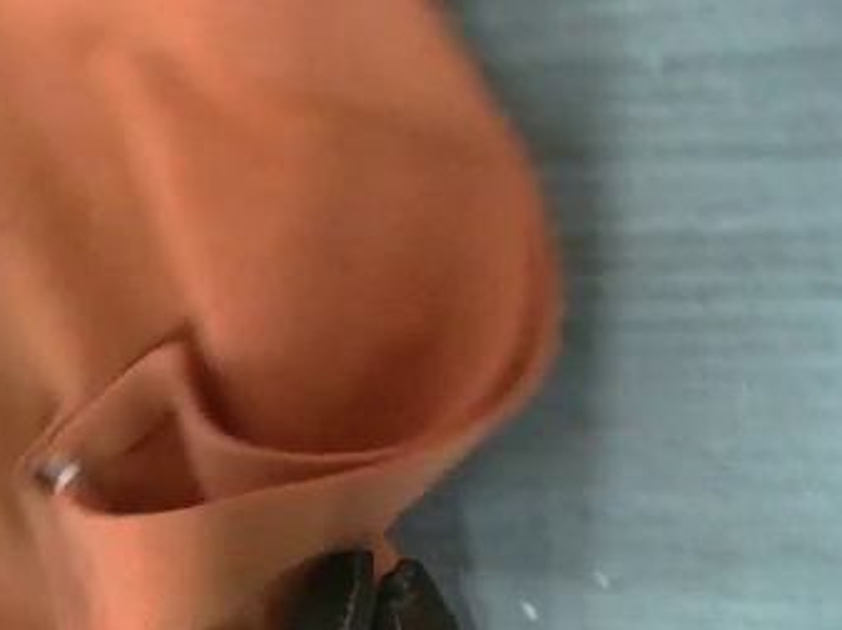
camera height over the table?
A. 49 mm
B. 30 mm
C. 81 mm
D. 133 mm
D. 133 mm
